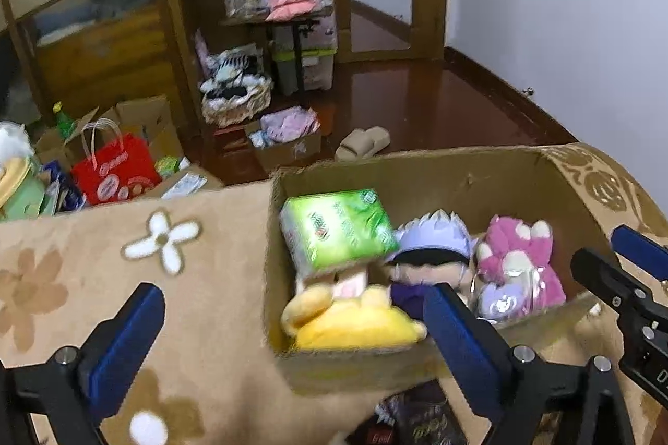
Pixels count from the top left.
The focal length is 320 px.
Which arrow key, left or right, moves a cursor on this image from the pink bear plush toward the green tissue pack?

Left.

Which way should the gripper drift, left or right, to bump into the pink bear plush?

Right.

